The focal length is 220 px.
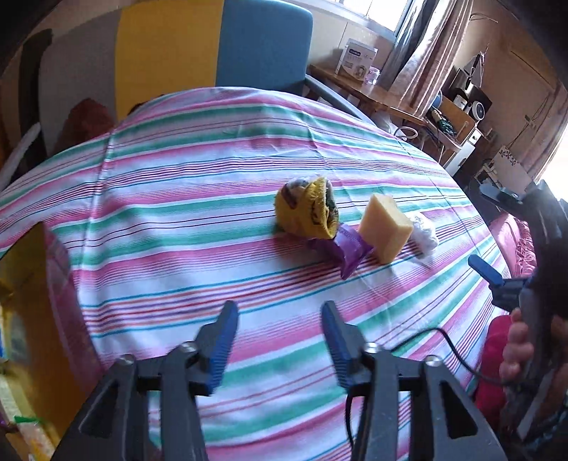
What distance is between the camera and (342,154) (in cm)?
36.7

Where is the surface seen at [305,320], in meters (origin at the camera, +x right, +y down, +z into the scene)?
(0.024, 0.068, 0.191)

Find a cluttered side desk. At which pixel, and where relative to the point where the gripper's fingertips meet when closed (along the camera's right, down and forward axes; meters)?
(383, 96), offset (0.548, -0.826, 0.709)

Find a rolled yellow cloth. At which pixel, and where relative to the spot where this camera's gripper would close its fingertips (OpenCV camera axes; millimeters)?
(307, 209), offset (27, -70, 74)

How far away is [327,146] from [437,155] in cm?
179.5

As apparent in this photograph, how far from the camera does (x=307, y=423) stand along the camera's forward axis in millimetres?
136

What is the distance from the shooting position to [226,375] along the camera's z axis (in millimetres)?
148

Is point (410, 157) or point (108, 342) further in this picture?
point (410, 157)

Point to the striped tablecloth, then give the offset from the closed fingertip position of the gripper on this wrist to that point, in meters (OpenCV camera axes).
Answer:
(178, 199), offset (-0.118, -0.091, 0.100)

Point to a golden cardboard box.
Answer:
(32, 312)

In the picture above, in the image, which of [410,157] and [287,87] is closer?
[410,157]

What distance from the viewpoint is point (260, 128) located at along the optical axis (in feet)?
1.029

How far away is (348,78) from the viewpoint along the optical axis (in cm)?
83.0

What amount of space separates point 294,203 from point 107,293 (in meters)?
0.204

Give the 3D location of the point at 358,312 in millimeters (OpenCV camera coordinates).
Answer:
(81, 67, 207)

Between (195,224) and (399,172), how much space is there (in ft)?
1.364

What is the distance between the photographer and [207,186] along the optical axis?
0.251 m

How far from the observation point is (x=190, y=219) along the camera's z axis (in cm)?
22.0

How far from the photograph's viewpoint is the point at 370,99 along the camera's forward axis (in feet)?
2.221

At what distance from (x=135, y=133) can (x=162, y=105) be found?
82 mm

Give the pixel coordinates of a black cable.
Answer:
(458,355)

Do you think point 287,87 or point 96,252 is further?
point 287,87

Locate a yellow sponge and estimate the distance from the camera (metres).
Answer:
(385, 229), 0.218 metres
